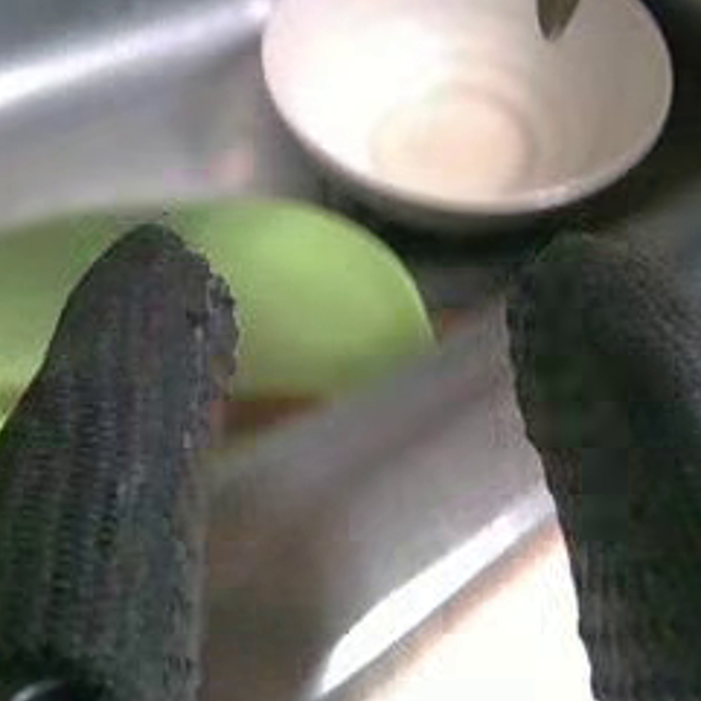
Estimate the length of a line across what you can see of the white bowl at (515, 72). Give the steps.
Physical size ≈ 15.7 cm
Opposite edges: (263, 72), (673, 72)
Size in the image = 673 - 263 = 410 px
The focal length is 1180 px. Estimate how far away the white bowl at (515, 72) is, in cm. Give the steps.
Depth = focal length * physical size / size in the image = 1180 * 15.7 / 410 = 45.2 cm
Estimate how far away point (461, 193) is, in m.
0.461
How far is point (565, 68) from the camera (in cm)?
47.4
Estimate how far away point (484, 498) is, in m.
0.156
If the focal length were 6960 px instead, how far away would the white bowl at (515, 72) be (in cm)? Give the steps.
Depth = focal length * physical size / size in the image = 6960 * 15.7 / 410 = 266.5 cm
